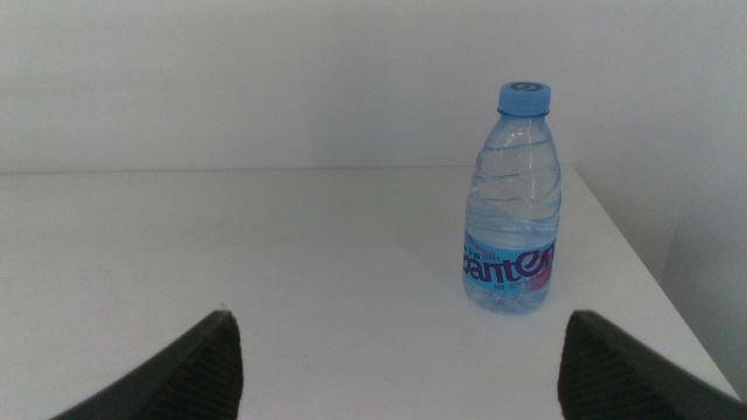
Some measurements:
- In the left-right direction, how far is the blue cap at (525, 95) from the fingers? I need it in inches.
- 3.5 inches right
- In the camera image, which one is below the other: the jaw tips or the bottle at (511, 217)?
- the jaw tips
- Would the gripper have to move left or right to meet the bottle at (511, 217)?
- right
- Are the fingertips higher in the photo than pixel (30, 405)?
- yes
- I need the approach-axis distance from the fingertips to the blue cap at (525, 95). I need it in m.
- 0.240 meters
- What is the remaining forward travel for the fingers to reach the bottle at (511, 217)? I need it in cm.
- 24.1 centimeters
